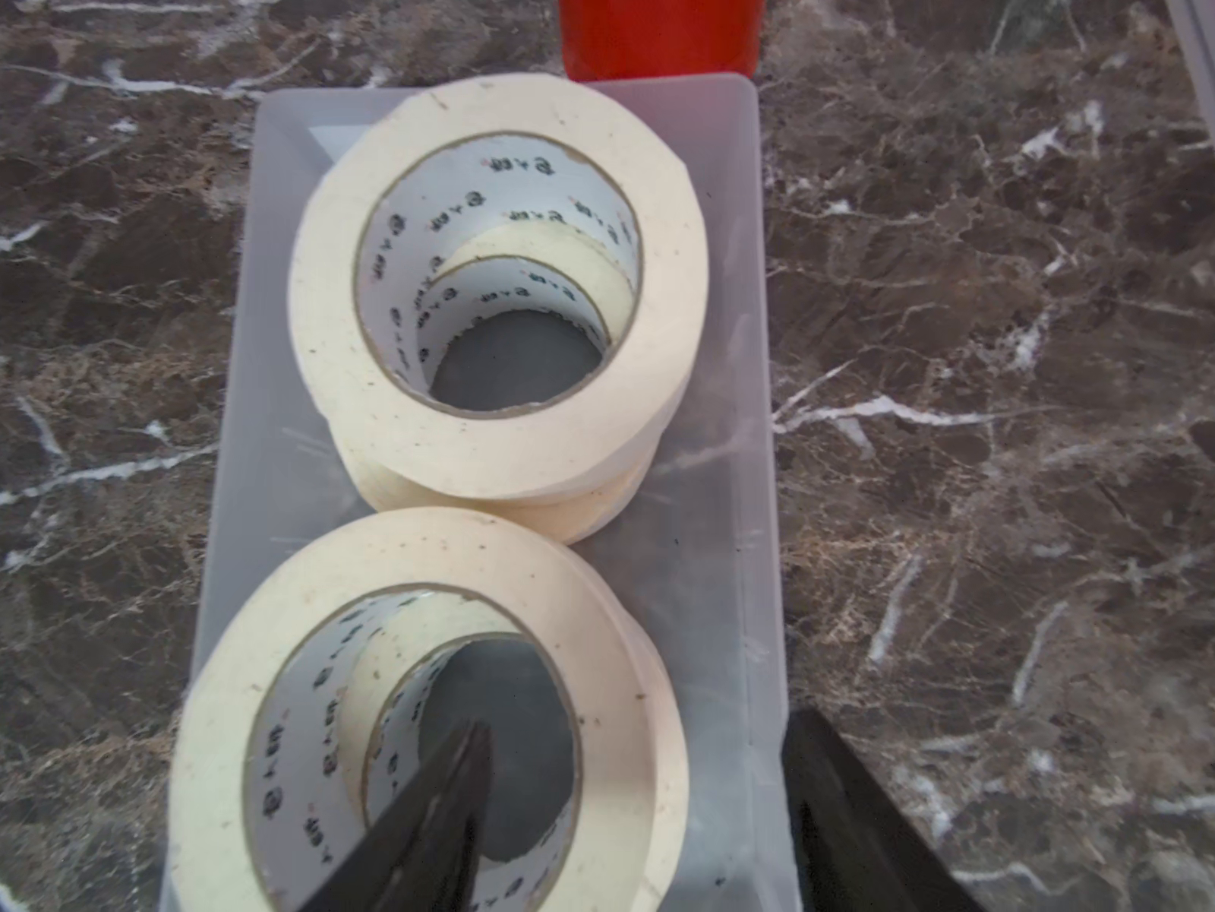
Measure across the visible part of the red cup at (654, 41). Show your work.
Real span: about 8.4 cm
Edge pixels: (563, 41), (759, 41)
Span in pixels = 759 - 563 = 196 px
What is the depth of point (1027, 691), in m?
0.191
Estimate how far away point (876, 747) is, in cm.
18.9
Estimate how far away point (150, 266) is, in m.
0.230
